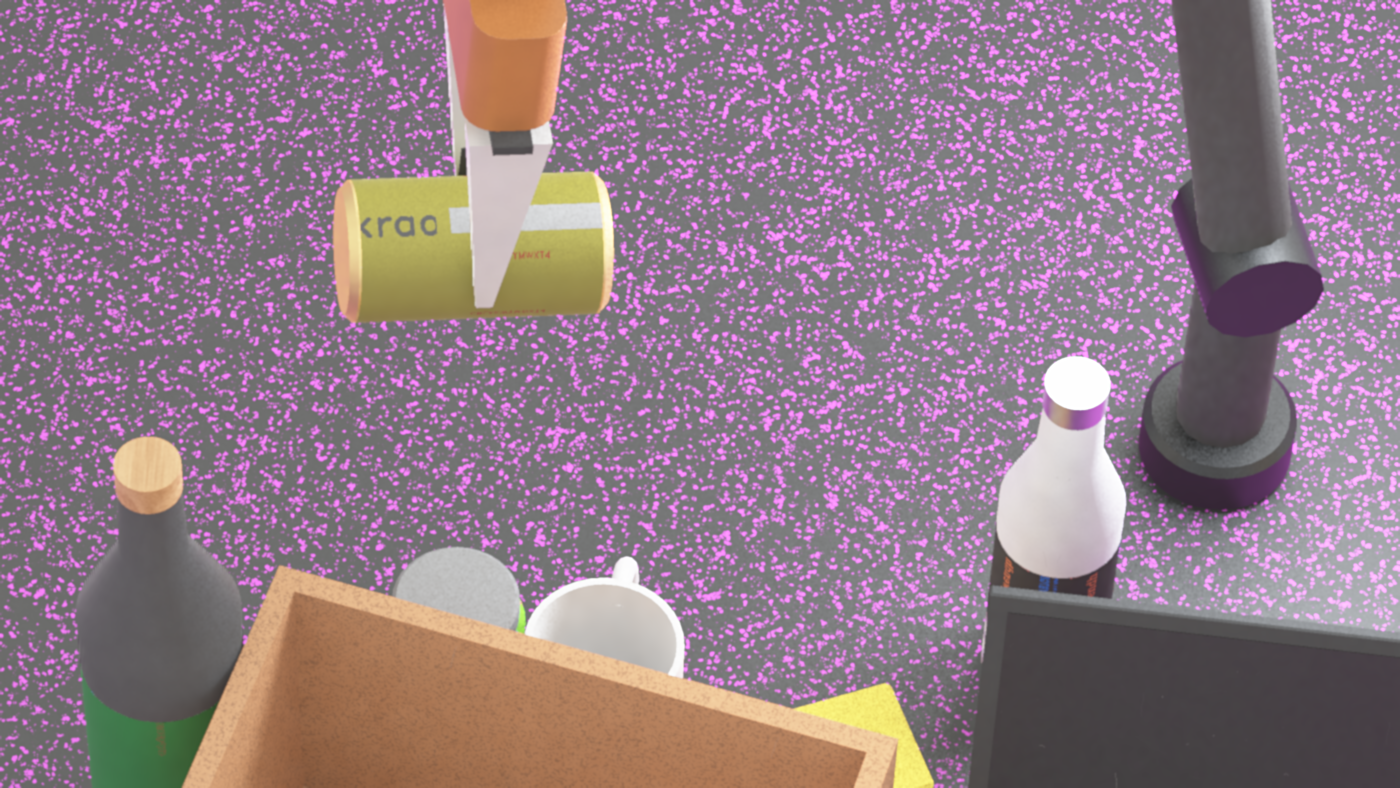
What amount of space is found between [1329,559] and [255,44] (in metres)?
0.638

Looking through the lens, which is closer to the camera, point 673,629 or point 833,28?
point 673,629

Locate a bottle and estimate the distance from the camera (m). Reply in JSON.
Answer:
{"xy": [153, 631], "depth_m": 2.801}

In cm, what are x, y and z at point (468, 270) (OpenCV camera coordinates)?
(-10.6, -5.6, 282.8)

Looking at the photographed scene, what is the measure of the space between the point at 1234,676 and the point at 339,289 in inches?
17.70

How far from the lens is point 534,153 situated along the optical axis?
274.0 centimetres

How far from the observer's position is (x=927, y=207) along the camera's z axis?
322.3 cm

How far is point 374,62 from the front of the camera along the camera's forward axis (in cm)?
327.0

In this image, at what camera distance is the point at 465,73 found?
2717 millimetres

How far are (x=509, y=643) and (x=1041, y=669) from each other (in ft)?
0.805

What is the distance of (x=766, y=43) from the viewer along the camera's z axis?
3.285 meters

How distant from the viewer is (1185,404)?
3.085m

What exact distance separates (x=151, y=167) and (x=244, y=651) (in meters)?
0.455

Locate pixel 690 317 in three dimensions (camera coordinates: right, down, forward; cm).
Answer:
(-0.5, -3.9, 317.6)

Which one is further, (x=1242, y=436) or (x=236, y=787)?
(x=1242, y=436)

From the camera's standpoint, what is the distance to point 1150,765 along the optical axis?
9.427ft

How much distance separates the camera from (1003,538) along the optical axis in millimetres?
2951

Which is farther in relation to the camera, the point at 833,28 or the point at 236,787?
the point at 833,28
